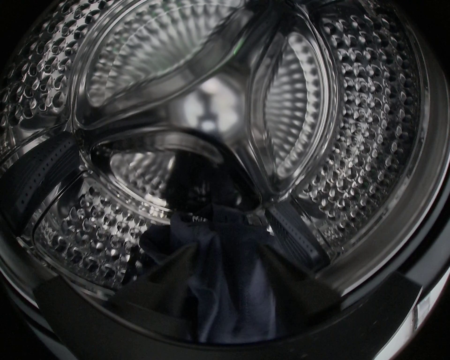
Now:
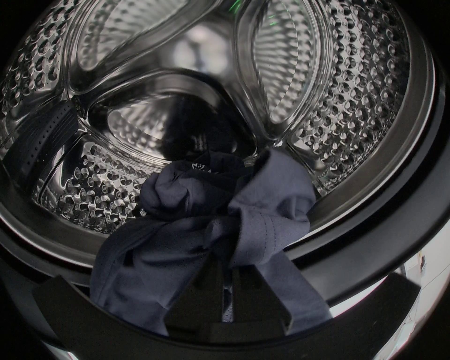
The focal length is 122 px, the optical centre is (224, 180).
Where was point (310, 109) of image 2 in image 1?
[316, 163]
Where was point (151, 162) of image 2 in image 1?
[151, 209]
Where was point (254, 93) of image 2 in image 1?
[262, 150]
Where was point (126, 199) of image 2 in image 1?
[122, 248]
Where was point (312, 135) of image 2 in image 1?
[318, 190]
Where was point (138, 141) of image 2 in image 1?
[139, 188]
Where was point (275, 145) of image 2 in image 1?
[280, 198]
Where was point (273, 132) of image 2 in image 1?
[278, 186]
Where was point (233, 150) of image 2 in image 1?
[237, 202]
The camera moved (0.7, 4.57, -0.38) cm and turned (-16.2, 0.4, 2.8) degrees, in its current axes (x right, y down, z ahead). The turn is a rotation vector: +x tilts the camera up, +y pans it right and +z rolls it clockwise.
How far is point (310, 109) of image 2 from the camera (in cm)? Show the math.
In image 1: (316, 163)
Lens distortion: too large to triangulate
Depth ≈ 21.1 cm
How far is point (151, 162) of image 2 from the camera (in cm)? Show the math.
In image 1: (151, 209)
Lens distortion: too large to triangulate
Depth ≈ 25.1 cm
